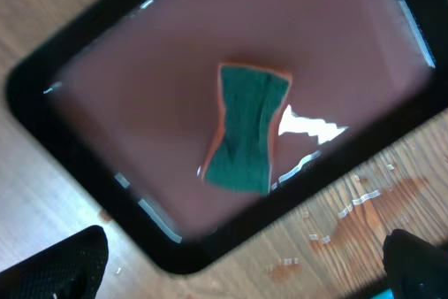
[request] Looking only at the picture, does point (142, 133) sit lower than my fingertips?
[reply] No
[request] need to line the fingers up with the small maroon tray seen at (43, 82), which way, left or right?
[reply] Left
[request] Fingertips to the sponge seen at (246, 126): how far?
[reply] 13.7 cm
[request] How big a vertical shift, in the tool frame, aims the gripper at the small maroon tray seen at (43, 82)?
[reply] Up: 2.1 cm
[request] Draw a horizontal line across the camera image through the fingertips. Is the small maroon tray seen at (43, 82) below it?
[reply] No
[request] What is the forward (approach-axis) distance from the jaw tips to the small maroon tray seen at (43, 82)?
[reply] 12.5 cm
